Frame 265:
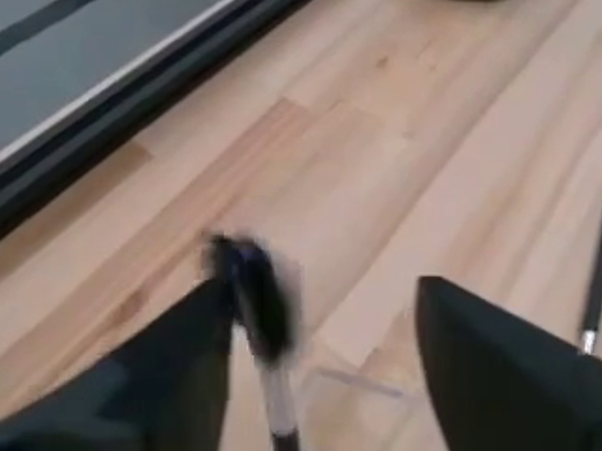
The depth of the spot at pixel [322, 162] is 12 inches.
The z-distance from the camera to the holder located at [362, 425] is 9 inches.
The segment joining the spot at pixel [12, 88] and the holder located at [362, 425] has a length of 57 inches.
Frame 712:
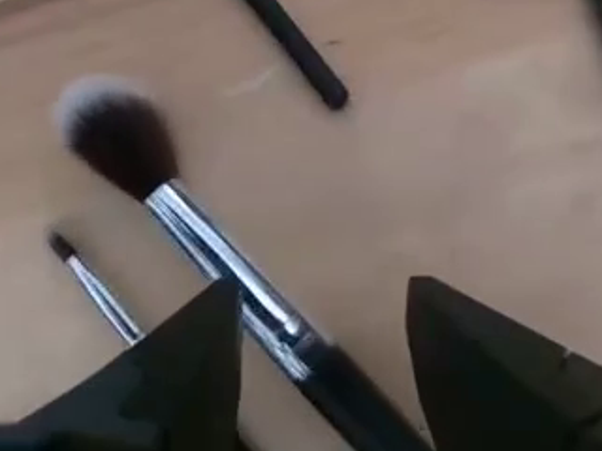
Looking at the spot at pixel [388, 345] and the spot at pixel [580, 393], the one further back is the spot at pixel [388, 345].
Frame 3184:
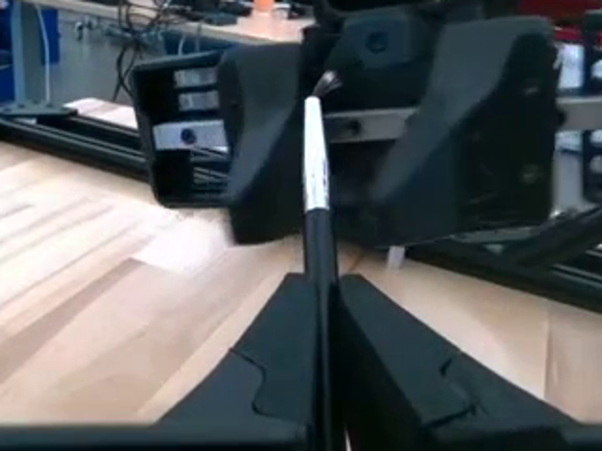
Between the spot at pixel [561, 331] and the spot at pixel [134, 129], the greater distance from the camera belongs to the spot at pixel [134, 129].
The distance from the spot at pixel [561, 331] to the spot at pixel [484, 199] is 10 inches.
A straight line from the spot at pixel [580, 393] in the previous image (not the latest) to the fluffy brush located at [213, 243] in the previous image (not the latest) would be 3 inches long.
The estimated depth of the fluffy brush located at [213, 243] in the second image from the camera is 5 inches.
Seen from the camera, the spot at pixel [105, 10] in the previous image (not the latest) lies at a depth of 5 inches.
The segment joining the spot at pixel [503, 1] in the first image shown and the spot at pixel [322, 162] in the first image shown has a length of 8 inches.
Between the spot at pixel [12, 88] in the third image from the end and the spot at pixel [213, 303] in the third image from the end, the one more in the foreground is the spot at pixel [213, 303] in the third image from the end.
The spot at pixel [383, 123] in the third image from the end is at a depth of 13 inches.
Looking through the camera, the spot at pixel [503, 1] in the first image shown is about 16 inches away.
